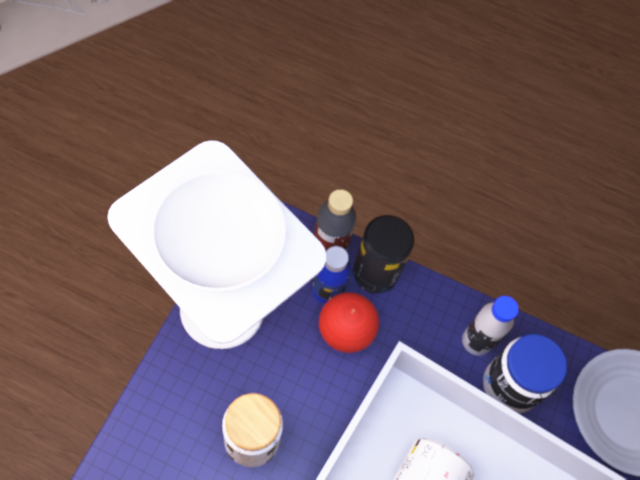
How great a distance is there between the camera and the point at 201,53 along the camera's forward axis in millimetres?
2174

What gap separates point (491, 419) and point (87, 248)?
47.20 inches

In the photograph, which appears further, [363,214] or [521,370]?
[363,214]

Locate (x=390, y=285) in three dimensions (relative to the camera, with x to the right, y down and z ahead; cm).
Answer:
(9.7, 6.3, 108.5)

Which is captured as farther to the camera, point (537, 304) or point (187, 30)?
point (187, 30)

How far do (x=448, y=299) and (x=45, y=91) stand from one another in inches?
55.43

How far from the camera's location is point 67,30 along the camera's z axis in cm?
215.8

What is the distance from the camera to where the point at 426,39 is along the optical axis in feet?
7.430

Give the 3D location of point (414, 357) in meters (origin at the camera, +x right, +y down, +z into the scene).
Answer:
(0.119, 0.148, 0.993)

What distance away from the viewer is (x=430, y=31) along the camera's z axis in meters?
2.278

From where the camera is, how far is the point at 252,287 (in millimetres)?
840

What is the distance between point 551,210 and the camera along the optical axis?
6.751 feet

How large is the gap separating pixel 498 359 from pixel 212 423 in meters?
0.376

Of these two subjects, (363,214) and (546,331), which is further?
(363,214)

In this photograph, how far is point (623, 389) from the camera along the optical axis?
1.074m

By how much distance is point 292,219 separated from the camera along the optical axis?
0.879 m

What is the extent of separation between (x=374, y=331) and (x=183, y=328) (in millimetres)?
258

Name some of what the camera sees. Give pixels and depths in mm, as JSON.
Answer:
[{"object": "bottle", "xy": [332, 275], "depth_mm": 1014}]
